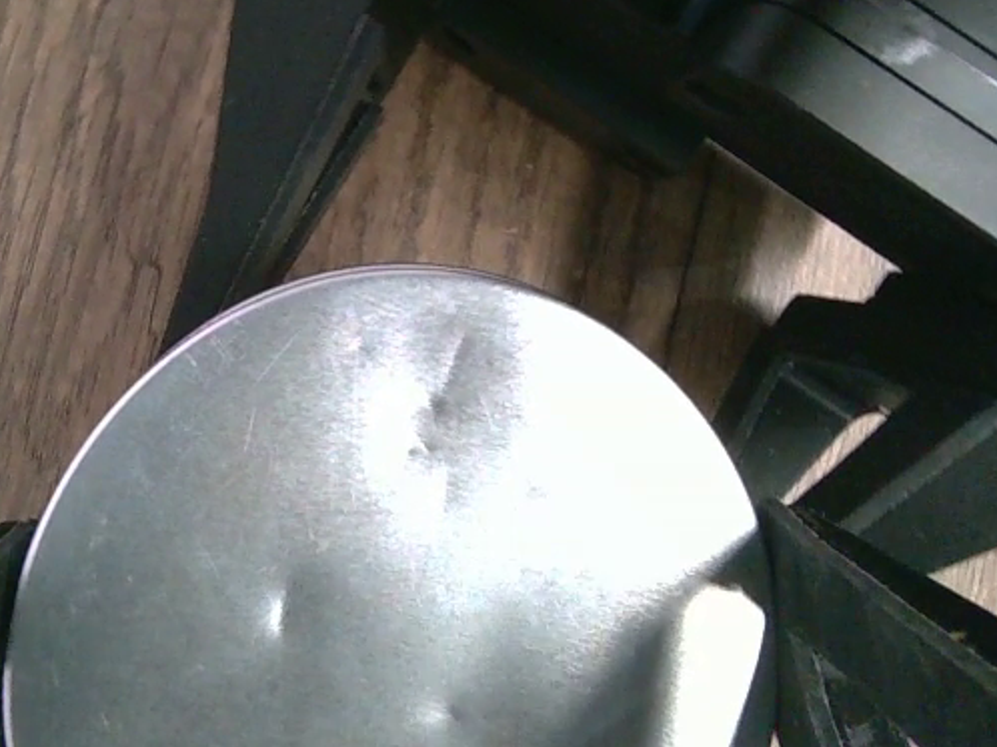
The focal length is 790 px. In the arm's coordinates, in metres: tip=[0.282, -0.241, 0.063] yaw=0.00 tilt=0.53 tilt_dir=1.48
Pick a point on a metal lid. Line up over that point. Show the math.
Metal lid: at (391, 529)
Where the gripper would land: (403, 563)
Error right in the picture ≈ -0.002 m
Error up in the picture ≈ 0.007 m
Picture right, in the arm's axes = (cos(yaw), sin(yaw)) = (cos(0.00), sin(0.00)) = (1.000, 0.000)
Picture up, in the arm's axes = (-sin(yaw), cos(yaw)) = (0.000, 1.000)
Move = error right * picture right + error up * picture up = -0.002 * (1.000, 0.000) + 0.007 * (0.000, 1.000) = (-0.002, 0.007) m
Target = tip + move = (0.282, -0.241) + (-0.002, 0.007) = (0.280, -0.234) m
Distance to move = sqrt((-0.002)^2 + 0.007^2) = 0.007 m
Lined up already (within 0.02 m)? 0.007 < 0.02, so yes
